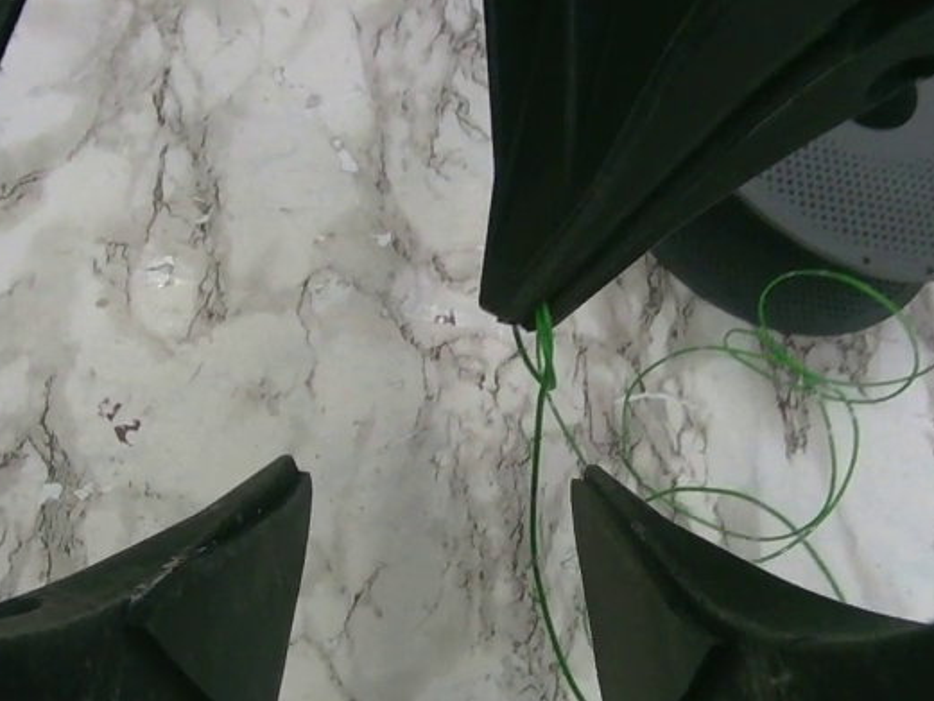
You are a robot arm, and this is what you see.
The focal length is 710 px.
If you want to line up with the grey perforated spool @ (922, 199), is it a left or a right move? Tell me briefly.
Right, I think.

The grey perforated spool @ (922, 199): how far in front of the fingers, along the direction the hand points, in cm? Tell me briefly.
Around 17.0 centimetres to go.

